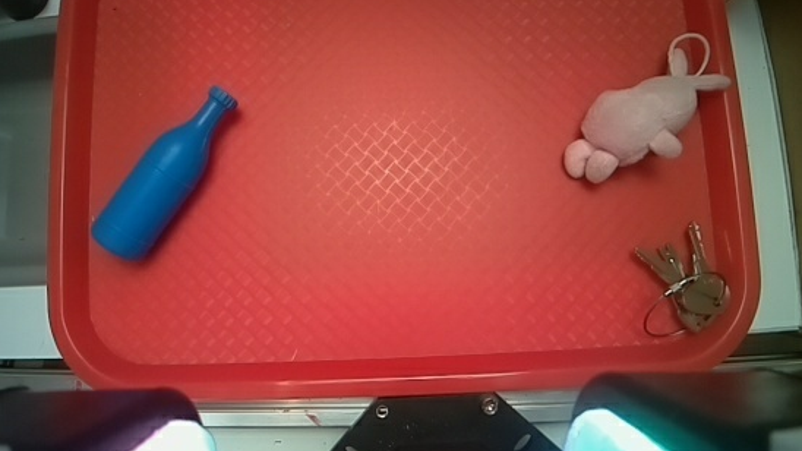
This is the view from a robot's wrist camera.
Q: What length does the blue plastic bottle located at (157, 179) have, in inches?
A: 4.5 inches
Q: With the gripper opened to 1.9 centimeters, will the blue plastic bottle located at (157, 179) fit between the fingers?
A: no
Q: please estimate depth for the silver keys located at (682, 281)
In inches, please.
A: 10.7 inches
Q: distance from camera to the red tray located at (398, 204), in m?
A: 0.287 meters
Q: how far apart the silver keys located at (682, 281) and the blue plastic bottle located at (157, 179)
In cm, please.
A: 30.6 centimeters
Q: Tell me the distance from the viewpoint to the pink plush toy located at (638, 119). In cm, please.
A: 25.6 centimeters
